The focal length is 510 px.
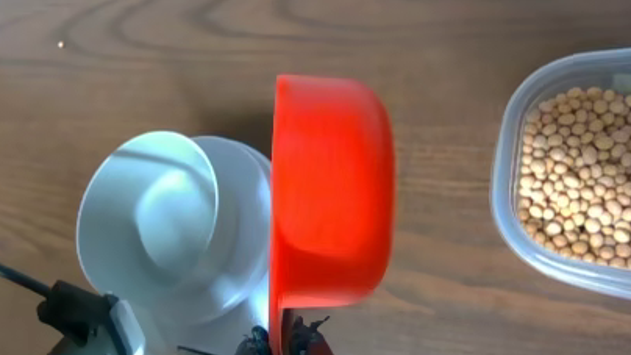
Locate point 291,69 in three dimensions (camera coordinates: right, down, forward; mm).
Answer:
(-21, -89, 425)

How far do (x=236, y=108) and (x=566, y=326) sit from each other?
289 millimetres

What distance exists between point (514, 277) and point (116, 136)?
0.368 meters

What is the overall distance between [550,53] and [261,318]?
0.853 feet

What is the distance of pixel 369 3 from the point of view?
41.7 centimetres

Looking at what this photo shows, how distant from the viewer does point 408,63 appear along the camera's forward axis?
1.268 feet

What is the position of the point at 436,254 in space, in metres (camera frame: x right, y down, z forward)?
(0.077, 0.050, 0.336)

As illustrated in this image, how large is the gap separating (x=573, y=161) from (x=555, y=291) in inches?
3.22

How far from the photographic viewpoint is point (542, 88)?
0.277m

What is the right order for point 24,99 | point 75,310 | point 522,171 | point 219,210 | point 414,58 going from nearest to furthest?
point 75,310 < point 522,171 < point 219,210 < point 414,58 < point 24,99

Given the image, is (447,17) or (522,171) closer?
(522,171)

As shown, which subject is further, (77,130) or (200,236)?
(77,130)

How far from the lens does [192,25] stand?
1.597 ft

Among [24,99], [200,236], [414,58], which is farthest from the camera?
[24,99]

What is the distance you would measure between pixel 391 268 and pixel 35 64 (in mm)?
482

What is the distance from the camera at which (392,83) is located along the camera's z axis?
15.21 inches

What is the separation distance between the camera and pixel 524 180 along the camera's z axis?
27.2 centimetres

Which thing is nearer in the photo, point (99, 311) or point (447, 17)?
point (99, 311)

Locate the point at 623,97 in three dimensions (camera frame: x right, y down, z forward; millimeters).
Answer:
(158, -41, 277)

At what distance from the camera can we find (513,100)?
0.276 meters

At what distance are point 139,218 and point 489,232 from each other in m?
0.252

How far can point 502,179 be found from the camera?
0.267m

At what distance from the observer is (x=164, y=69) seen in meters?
0.483
